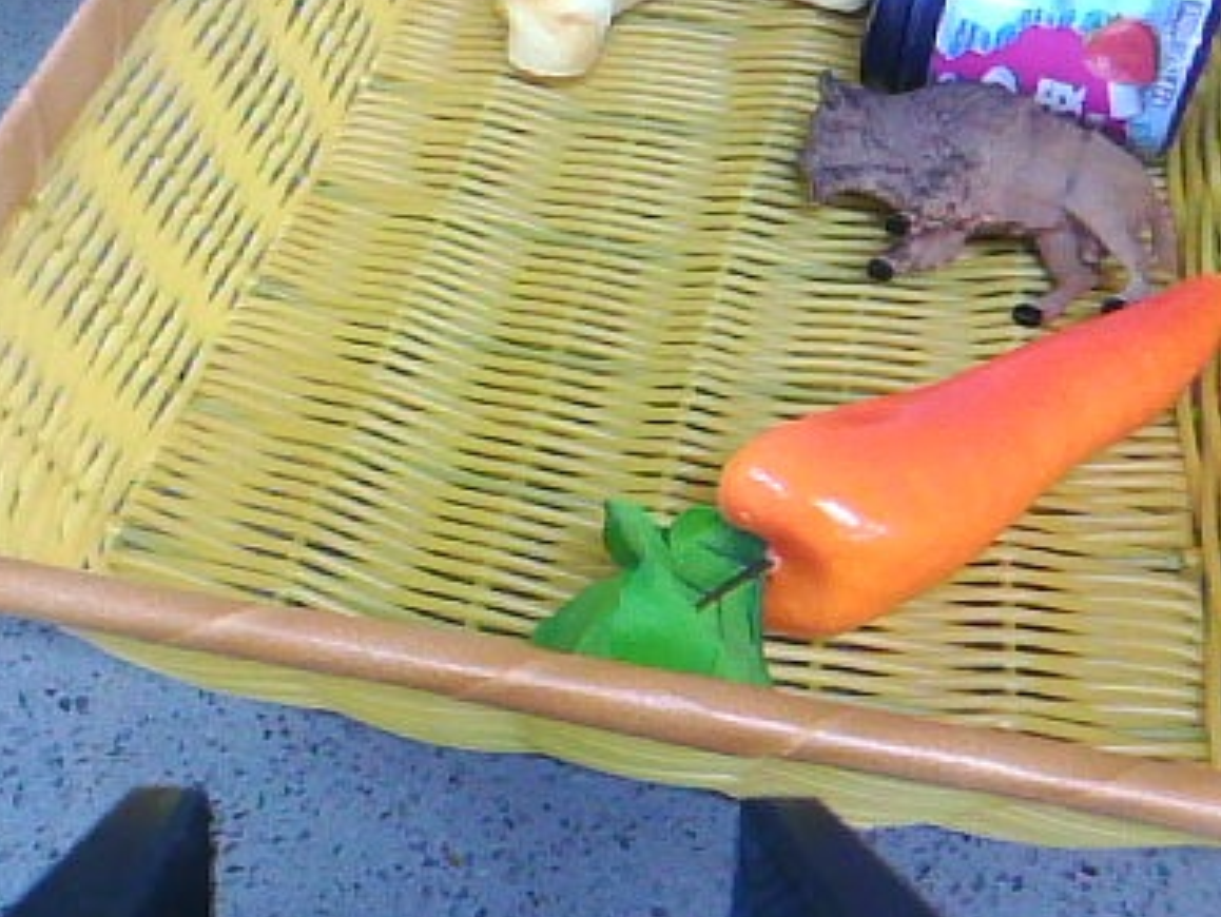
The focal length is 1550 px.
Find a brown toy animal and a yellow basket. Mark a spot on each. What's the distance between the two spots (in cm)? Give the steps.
Brown toy animal: at (966, 159), depth ~ 36.2 cm
Yellow basket: at (270, 365), depth ~ 35.7 cm
Gap in the image plane ~ 16.7 cm
Depth gap = 36.2 - 35.7 = 0.5 cm
Distance = sqrt(gap in the image plane**2 + depth gap**2) = sqrt(16.7**2 + 0.5**2) = 16.7 cm
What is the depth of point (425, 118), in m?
0.41
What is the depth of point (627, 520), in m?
0.28
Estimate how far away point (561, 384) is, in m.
0.35
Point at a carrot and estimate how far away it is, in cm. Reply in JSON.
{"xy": [874, 498], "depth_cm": 28.7}
